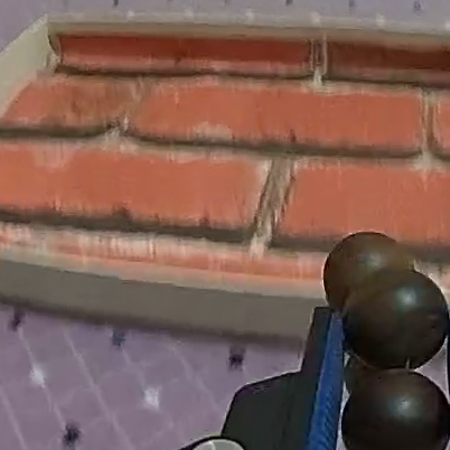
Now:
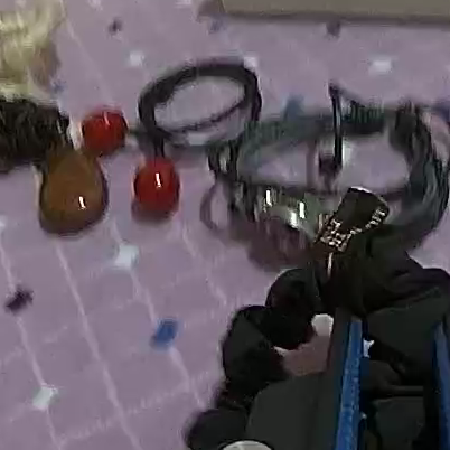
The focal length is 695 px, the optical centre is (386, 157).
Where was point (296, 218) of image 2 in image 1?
out of view
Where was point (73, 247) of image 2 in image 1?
out of view
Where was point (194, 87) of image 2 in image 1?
out of view
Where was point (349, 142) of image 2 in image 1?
out of view
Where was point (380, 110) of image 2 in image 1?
out of view
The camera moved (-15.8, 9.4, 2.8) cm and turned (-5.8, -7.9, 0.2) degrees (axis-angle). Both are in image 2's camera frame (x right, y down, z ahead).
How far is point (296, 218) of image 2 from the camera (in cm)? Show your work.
In image 1: out of view, so can't triangulate
Depth ≈ 18.1 cm
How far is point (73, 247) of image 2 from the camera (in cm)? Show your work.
In image 1: out of view, so can't triangulate
Depth ≈ 19.8 cm
